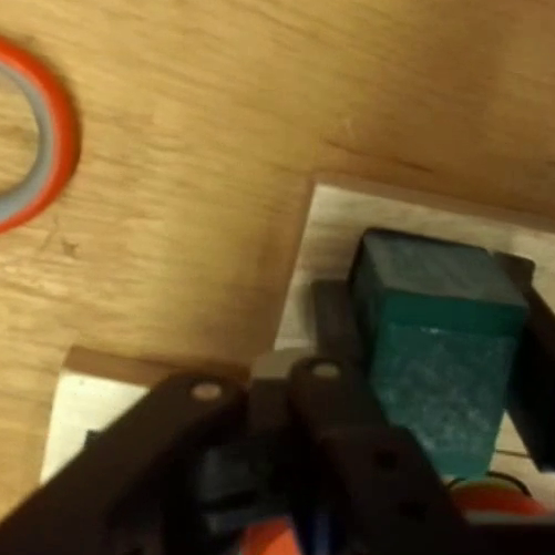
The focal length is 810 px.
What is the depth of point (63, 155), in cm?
16.3
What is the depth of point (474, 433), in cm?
15.1
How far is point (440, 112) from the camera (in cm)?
16.9
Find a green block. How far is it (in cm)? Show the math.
Position in the image: (445, 368)
Edges: (363, 342), (511, 374)
Apparent size = sqrt((511 - 363)^2 + (374 - 342)^2) = 151 px
Physical size: about 2.8 cm
Distance = focal length * physical size / apparent size = 810 * 2.8 / 151 = 15.0 cm
